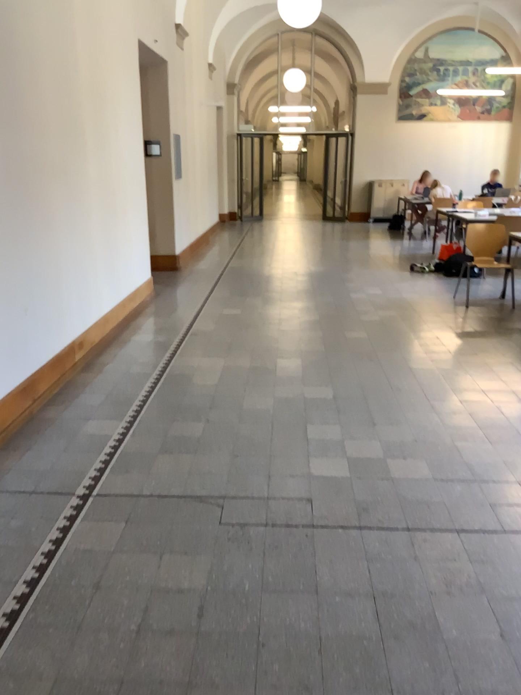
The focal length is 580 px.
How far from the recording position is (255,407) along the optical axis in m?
3.70

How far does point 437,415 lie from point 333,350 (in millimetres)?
1331

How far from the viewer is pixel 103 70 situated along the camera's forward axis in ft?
16.4

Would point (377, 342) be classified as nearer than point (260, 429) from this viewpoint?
No

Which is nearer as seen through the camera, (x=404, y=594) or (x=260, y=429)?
(x=404, y=594)

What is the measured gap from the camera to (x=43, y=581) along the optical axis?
2.15 meters

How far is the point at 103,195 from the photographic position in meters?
4.97

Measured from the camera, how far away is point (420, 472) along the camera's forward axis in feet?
9.53

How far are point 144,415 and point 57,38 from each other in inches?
102

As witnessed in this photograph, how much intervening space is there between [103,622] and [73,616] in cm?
11

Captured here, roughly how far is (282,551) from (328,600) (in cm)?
31

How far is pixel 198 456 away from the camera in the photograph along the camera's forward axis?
3078 mm

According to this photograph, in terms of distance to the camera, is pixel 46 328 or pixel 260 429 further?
pixel 46 328

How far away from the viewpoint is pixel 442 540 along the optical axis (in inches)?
94.1

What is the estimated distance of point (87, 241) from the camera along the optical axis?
4516mm

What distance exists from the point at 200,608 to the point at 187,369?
243cm

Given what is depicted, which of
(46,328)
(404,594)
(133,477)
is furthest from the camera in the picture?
(46,328)

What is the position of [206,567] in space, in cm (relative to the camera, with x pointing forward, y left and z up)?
(222, 20, -87)

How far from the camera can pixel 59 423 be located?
11.3 ft

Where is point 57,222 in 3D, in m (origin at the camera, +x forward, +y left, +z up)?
(3.92, 1.36, 0.79)

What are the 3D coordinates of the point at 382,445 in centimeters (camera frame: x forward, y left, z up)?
(319, -67, -58)

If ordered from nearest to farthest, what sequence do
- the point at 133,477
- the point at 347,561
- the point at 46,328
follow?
the point at 347,561 → the point at 133,477 → the point at 46,328

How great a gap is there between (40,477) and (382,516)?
164 cm
